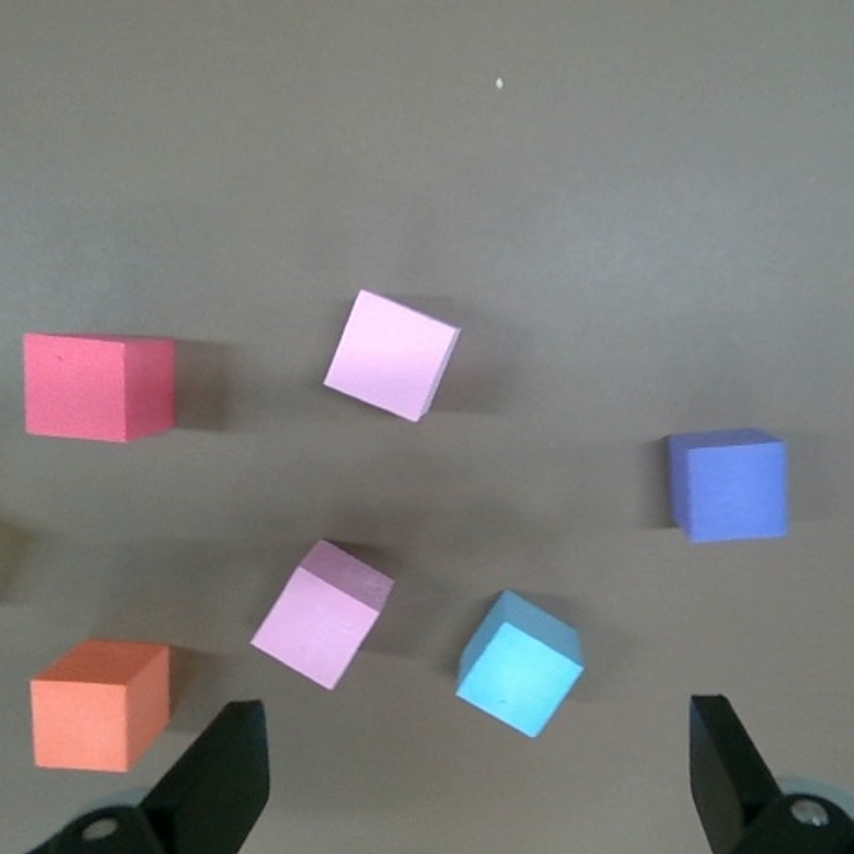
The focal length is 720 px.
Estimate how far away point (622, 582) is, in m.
0.511
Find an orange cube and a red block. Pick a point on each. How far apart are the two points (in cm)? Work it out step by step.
Orange cube: at (103, 700), depth: about 45.6 cm
Red block: at (103, 388), depth: about 42.0 cm
Difference in the image plane: about 19.8 cm
Depth difference = 45.6 - 42.0 = 3.6 cm
Straight-line distance = sqrt(difference in the image plane^2 + depth difference^2) = sqrt(19.8^2 + 3.6^2) = 20.1 cm
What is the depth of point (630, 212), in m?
0.467
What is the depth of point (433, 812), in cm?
54.0
